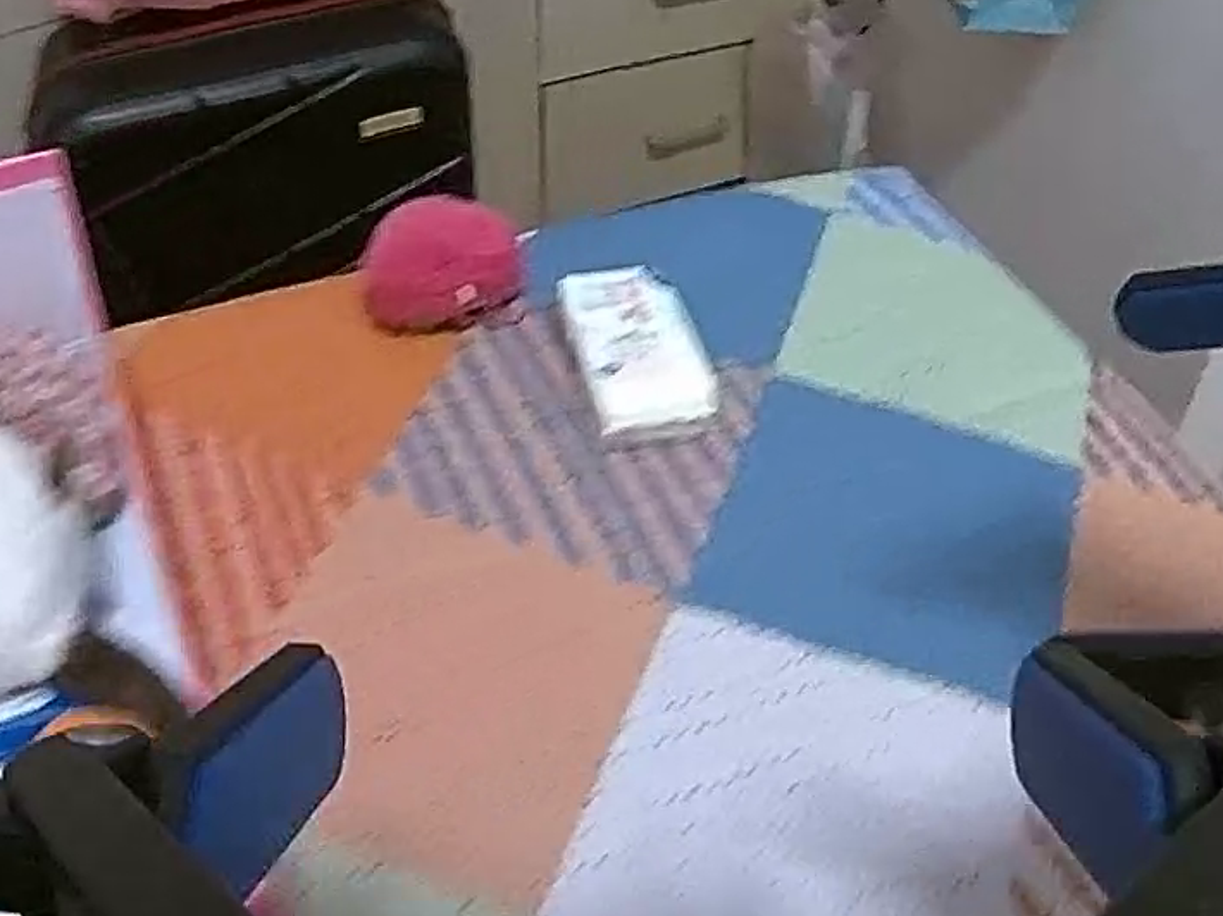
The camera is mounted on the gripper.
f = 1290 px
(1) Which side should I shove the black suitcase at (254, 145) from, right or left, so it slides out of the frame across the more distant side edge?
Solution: Left
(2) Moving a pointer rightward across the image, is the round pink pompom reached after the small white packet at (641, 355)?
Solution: No
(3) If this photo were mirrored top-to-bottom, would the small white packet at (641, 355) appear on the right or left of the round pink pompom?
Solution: Right
